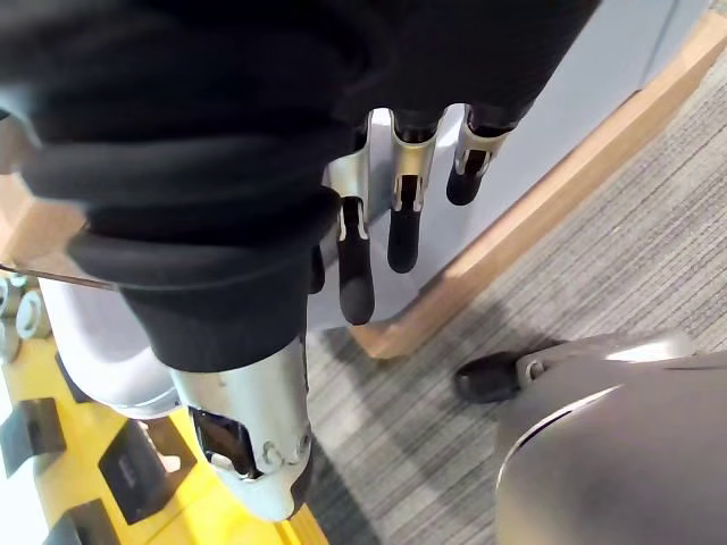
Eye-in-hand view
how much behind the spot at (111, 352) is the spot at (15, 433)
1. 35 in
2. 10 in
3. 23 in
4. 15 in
4
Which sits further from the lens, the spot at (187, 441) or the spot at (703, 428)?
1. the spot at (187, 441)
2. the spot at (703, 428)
1
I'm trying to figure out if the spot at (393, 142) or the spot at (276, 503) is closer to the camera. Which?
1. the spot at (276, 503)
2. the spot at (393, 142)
1
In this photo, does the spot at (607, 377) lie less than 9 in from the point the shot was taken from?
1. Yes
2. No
1
